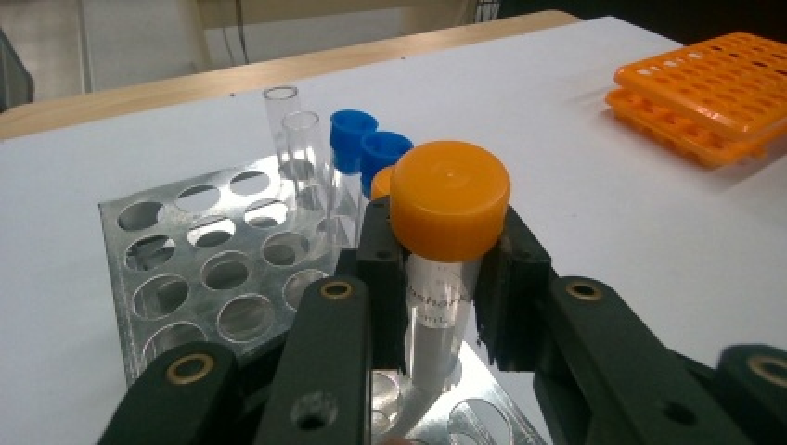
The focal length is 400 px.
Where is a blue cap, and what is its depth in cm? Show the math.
Pixel: (353, 123)
Opposite edges: (335, 165), (358, 112)
Apparent span = sqrt((358 - 335)^2 + (165 - 112)^2) = 58 px
True span: about 2.0 cm
Distance = focal length * true span / apparent span = 400 * 2.0 / 58 = 13.8 cm
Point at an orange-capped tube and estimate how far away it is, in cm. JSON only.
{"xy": [450, 178], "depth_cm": 8.4}
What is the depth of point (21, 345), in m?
0.198
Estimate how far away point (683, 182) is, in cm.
33.3
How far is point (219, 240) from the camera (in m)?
0.162
